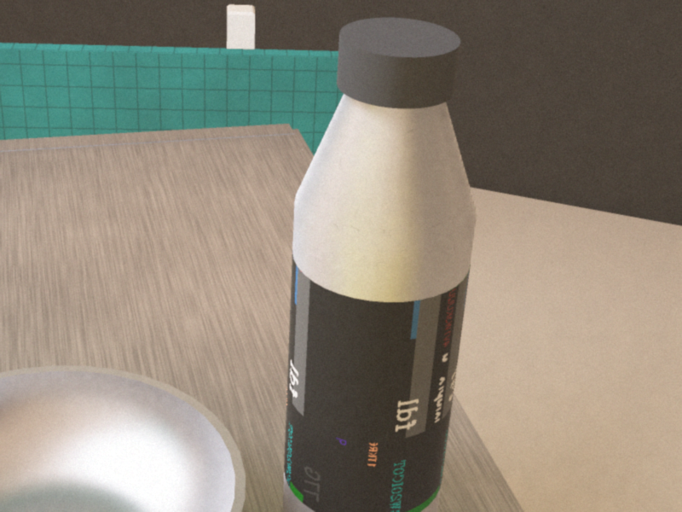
- is the bottle near (378, 279) closer than 0.2 m to the camera
Reply YES or NO.
- NO.
- Where along the depth axis is pixel (572, 79), counting from the camera?
- 3.37 m.
- I'd like to know the distance between pixel (320, 119) and the bottle near (378, 279).
- 0.92 m.
- Estimate how far pixel (589, 404) lies from pixel (496, 339) in the physical scene.
- 0.33 m.
